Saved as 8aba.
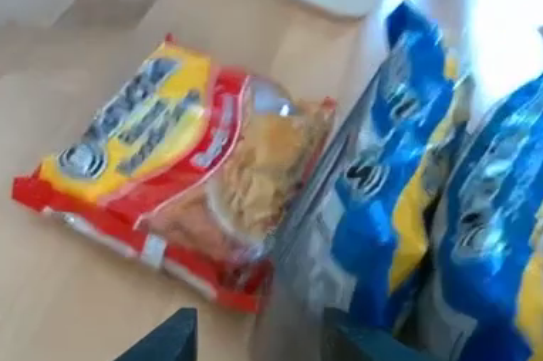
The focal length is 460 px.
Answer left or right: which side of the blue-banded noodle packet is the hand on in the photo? Left.
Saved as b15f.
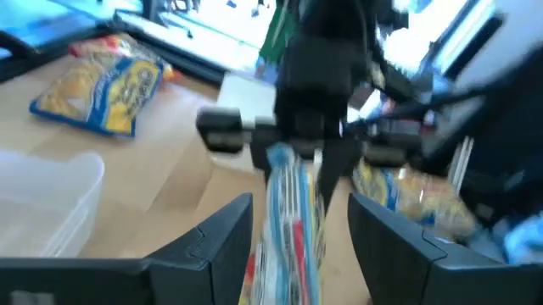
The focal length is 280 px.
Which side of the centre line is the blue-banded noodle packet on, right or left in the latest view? Left.
